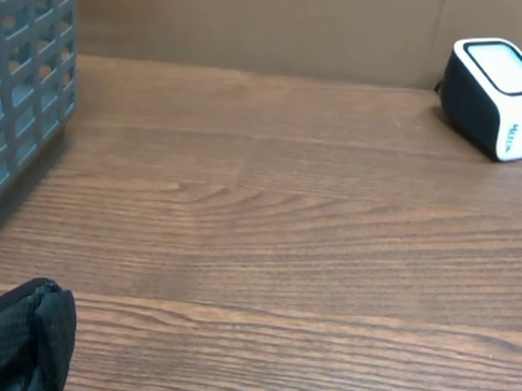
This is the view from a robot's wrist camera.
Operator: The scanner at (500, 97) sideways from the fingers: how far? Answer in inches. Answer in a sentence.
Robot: To line the gripper up with the scanner at (500, 97), it needs to move 7.9 in to the right.
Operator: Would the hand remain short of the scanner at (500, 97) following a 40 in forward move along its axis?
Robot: no
